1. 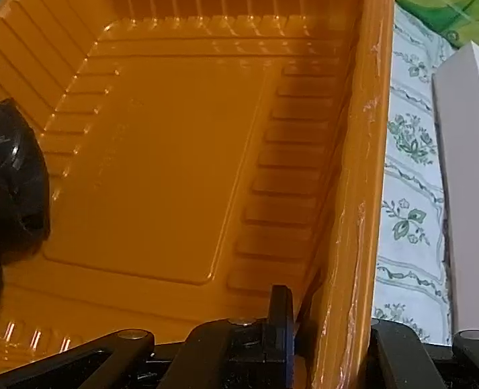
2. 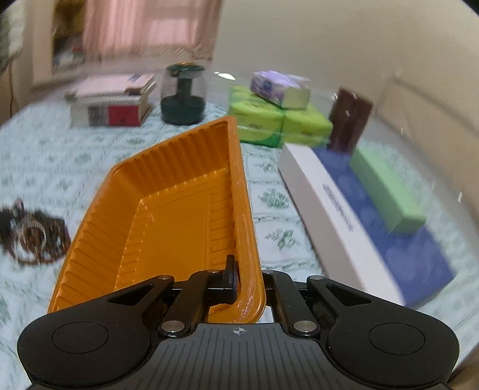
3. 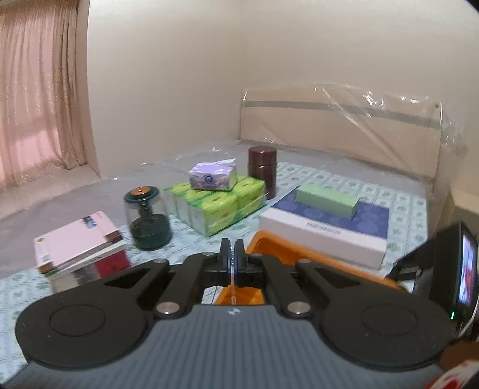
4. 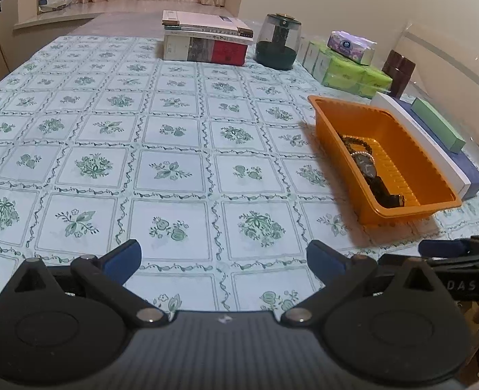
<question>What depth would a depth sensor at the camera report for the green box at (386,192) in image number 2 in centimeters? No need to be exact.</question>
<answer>The camera's distance to the green box at (386,192) in image number 2 comes out to 31 cm.</answer>
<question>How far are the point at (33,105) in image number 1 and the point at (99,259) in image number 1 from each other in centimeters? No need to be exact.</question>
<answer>The direct distance between the point at (33,105) in image number 1 and the point at (99,259) in image number 1 works out to 10 cm.</answer>
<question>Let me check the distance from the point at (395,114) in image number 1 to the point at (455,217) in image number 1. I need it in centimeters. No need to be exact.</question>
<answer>The Euclidean distance from the point at (395,114) in image number 1 to the point at (455,217) in image number 1 measures 10 cm.</answer>
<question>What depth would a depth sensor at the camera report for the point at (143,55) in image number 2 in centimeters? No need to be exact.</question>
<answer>The camera sees the point at (143,55) in image number 2 at a depth of 161 cm.</answer>
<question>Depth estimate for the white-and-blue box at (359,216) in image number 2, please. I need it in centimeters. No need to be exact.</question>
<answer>The distance from the camera to the white-and-blue box at (359,216) in image number 2 is 31 cm.</answer>
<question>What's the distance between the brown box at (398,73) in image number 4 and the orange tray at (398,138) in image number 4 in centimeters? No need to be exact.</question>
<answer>From the brown box at (398,73) in image number 4 to the orange tray at (398,138) in image number 4 it is 46 cm.</answer>
